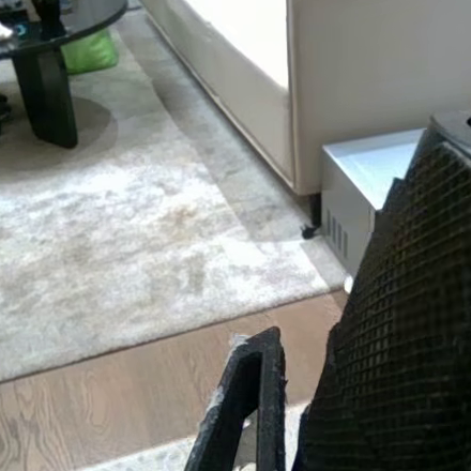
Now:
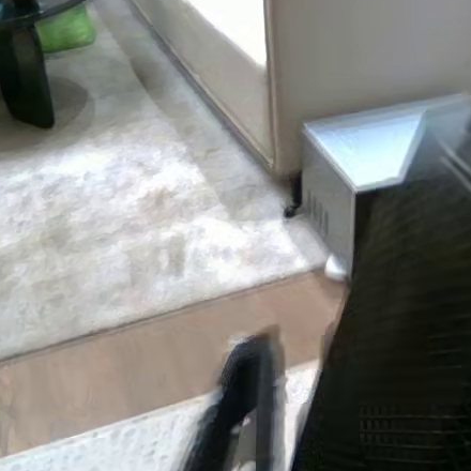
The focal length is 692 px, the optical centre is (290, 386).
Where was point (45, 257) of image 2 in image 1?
[66, 275]
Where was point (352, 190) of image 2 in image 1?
[371, 209]
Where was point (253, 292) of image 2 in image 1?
[271, 313]
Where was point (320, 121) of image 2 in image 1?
[339, 144]
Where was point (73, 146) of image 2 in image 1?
[95, 165]
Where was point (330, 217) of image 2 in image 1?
[348, 238]
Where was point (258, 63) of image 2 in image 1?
[280, 85]
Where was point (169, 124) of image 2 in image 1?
[190, 146]
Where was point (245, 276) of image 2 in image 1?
[263, 296]
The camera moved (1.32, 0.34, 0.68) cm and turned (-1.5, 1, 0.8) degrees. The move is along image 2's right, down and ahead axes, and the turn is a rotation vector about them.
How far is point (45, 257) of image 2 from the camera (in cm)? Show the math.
Same point in image 1: (66, 275)
Lens distortion: small
With the camera's turn undone = (66, 275) rotated by (1.5, -1, -0.8) degrees = (50, 259)
Disparity in x = 50 - 45 = 5 px, too small to triangulate
Estimated depth: about 190.7 cm
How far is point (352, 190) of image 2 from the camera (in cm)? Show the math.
Same point in image 1: (371, 209)
Lens distortion: small
With the camera's turn undone = (371, 209) rotated by (1.5, -1, -0.8) degrees = (357, 189)
Disparity in x = 357 - 352 = 5 px, too small to triangulate
Estimated depth: about 157.0 cm
